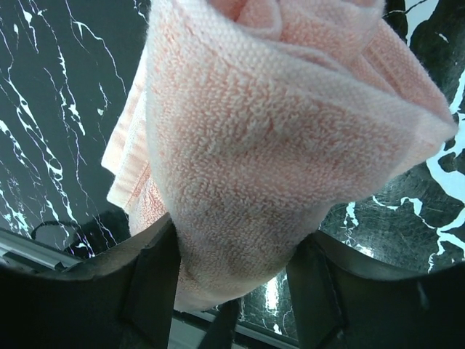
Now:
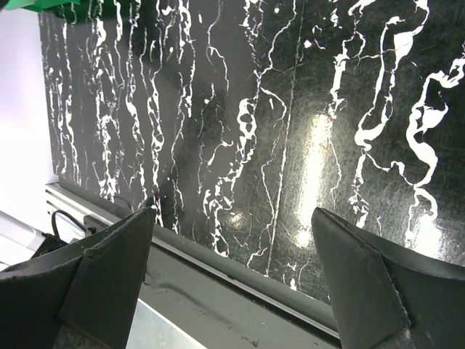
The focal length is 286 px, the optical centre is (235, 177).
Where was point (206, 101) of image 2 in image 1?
[100, 111]
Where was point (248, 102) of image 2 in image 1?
hidden
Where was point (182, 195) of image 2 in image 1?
[111, 233]
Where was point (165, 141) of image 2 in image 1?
[64, 168]
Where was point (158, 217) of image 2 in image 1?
[91, 254]
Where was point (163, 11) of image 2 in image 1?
out of view
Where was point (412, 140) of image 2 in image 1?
[432, 166]
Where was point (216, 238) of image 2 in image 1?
hidden
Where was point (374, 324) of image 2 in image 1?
on the gripper
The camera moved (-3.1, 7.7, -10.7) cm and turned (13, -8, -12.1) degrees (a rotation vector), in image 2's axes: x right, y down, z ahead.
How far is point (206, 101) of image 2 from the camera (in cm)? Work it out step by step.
Match in image 1: (100, 111)
Lens distortion: small
Corrected for the turn = (100, 111) rotated by (-13, 8, 12.1) degrees = (158, 158)
Disparity in y = 158 - 101 = 57 px
Pixels from centre = 158 - 177 = -19 px
Depth = (focal length * move down - pixels from centre * move ahead) / disparity = (286 * 7.7 - (-19) * (-10.7)) / 57 = (2202.2 - 203.3) / 57 = 1998.9 / 57 = 35.1 cm
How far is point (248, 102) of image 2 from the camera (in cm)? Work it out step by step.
Match in image 1: hidden, so can't triangulate
Estimated depth ≈ 31.4 cm
